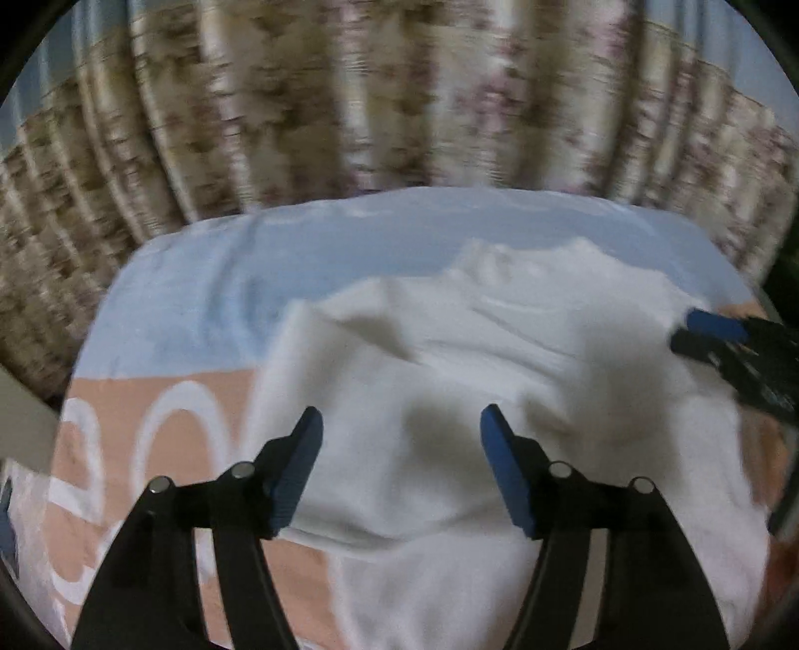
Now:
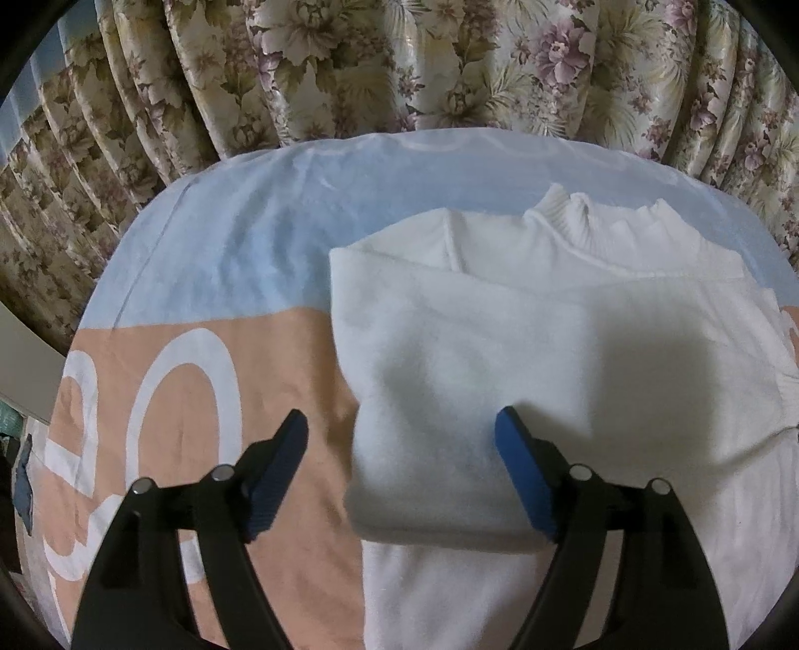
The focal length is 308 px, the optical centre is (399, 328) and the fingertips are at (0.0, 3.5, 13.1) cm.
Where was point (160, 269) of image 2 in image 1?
[147, 328]
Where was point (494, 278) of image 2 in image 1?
[421, 330]
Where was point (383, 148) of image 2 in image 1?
[331, 216]
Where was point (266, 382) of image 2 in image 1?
[249, 422]
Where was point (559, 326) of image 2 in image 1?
[483, 362]
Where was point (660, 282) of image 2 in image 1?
[576, 313]
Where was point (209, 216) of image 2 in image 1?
[185, 281]
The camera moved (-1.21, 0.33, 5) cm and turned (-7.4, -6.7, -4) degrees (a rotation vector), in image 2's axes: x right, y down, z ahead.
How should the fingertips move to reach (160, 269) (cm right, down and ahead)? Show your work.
In image 1: (147, 328)
Lens distortion: too large to triangulate
Depth ≈ 20.5 cm
Right of the camera ≈ -20.9 cm
Down from the camera ≈ -5.2 cm
From the fingertips = (right, down, depth) - fingertips = (-20.9, -5.2, 20.5) - (0.0, 3.5, 13.1) = (-20.9, -8.7, 7.4) cm
Between the fingers? no
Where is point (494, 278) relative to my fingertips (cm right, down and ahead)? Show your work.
In image 1: (421, 330)
Lens distortion: too large to triangulate
Depth ≈ 16.5 cm
Right of the camera ≈ 5.3 cm
Down from the camera ≈ -2.8 cm
From the fingertips = (right, down, depth) - fingertips = (5.3, -2.8, 16.5) - (0.0, 3.5, 13.1) = (5.3, -6.3, 3.4) cm
Between the fingers? no
